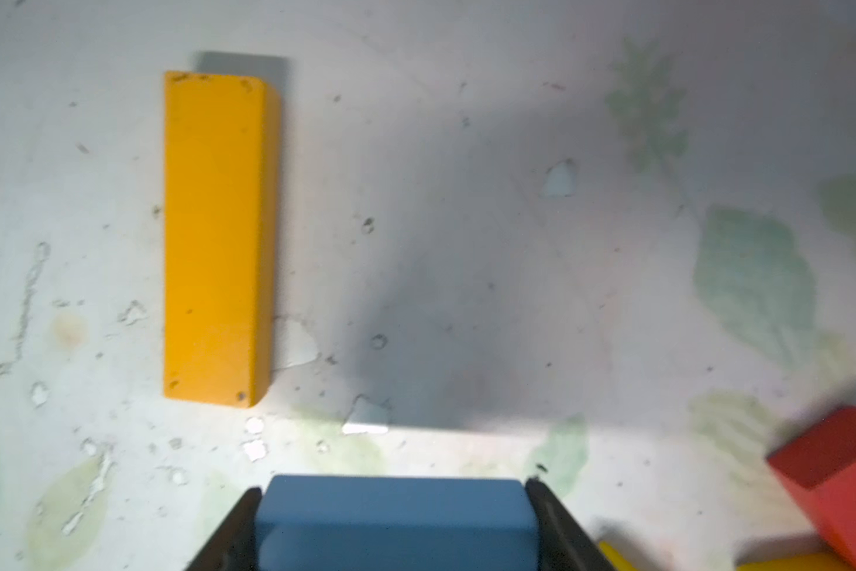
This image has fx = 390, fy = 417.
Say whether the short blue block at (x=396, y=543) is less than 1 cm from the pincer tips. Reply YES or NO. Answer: NO.
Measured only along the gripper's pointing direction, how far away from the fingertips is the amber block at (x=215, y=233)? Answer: 1.7 in.
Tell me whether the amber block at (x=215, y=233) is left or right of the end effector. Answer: Left.
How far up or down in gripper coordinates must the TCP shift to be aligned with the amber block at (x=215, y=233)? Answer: Up 1.8 in.
